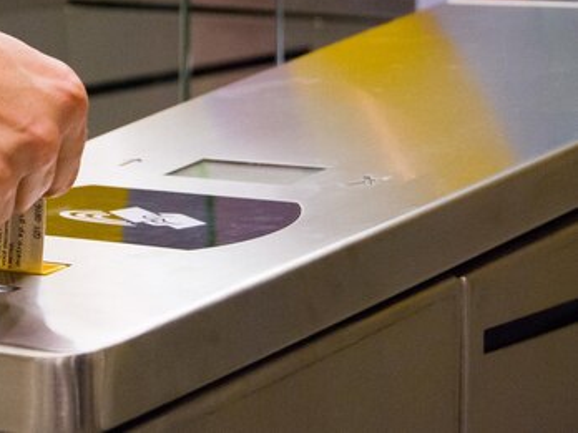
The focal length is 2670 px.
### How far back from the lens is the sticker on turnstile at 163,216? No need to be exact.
1.48 metres.

